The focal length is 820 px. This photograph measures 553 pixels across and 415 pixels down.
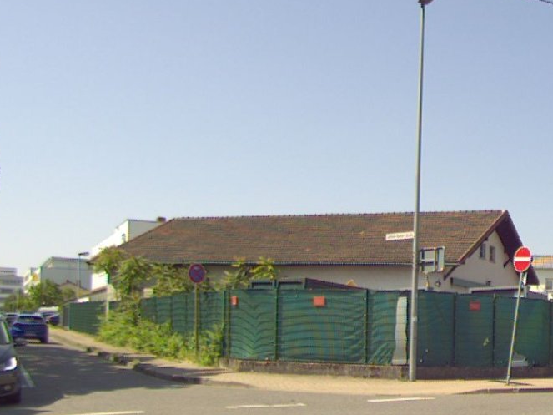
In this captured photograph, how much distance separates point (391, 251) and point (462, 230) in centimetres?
401

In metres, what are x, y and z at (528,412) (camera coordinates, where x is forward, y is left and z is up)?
(11.83, -3.76, -2.94)

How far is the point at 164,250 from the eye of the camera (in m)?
46.0

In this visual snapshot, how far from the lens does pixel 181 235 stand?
48.5m

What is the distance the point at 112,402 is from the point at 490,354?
35.5 feet

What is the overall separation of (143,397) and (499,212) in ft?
100

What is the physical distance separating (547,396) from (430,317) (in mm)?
5556

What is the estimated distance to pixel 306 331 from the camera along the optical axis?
21.6 meters

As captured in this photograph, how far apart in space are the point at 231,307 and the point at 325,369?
339 centimetres

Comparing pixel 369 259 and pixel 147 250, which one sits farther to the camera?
pixel 147 250

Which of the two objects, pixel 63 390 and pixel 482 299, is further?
pixel 482 299

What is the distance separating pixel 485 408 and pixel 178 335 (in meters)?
17.2

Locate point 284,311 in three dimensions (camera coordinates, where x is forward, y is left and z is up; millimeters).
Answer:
(21941, -225, -2605)

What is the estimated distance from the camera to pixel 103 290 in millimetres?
48145

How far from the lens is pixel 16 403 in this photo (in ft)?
47.3

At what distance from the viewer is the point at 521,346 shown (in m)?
22.4

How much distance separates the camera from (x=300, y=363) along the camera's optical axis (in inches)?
845

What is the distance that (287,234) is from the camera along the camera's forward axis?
4495cm

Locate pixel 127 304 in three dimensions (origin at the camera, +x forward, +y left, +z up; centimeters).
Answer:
(3890, 642, -422)

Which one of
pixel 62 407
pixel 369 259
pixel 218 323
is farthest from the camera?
pixel 369 259

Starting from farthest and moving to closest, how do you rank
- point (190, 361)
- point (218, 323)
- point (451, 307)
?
point (218, 323) → point (190, 361) → point (451, 307)

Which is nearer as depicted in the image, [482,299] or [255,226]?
[482,299]

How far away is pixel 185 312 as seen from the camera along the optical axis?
2852 centimetres
